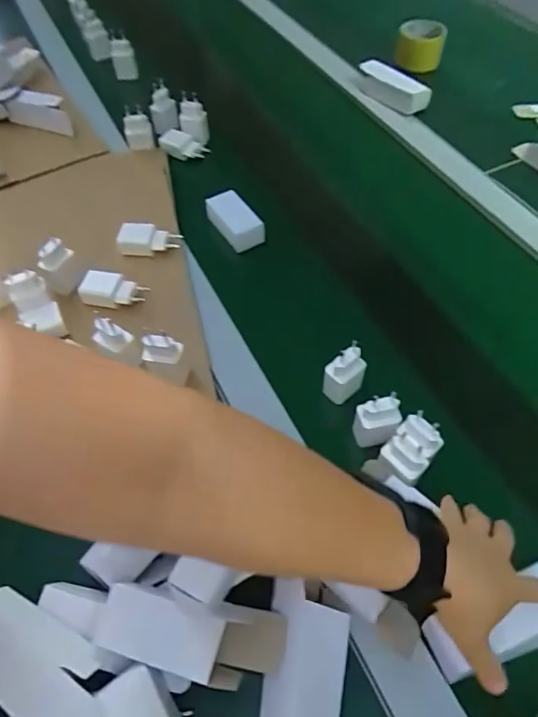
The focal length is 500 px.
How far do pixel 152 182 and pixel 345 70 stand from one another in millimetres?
458

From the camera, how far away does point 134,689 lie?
34.3 centimetres

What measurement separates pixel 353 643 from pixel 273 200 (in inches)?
47.68

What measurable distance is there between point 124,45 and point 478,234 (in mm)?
713

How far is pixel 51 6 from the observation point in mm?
1108

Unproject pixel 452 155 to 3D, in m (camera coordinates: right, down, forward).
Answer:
(0.288, -0.318, 0.779)

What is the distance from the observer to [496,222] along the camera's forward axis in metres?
0.688

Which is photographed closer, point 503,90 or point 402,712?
point 402,712

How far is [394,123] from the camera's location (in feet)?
2.786

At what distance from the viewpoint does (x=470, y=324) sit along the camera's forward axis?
702 mm

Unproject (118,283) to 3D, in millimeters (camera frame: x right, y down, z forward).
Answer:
(-184, -91, 611)

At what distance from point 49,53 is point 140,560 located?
1053 mm

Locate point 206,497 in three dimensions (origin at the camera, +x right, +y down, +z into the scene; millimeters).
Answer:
(-30, 67, 238)

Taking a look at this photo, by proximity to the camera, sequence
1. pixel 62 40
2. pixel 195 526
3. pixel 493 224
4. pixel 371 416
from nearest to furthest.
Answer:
pixel 195 526 < pixel 371 416 < pixel 493 224 < pixel 62 40

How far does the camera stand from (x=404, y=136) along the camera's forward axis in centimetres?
82.8

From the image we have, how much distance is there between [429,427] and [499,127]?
72.3 cm

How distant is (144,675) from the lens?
348 millimetres

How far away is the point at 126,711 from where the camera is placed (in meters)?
0.335

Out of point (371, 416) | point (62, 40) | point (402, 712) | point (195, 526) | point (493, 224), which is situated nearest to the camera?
point (195, 526)

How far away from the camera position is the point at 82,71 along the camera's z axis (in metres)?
0.963

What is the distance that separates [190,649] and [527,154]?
798 mm

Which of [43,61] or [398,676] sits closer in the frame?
[398,676]

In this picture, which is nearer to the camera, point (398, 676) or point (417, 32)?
point (398, 676)
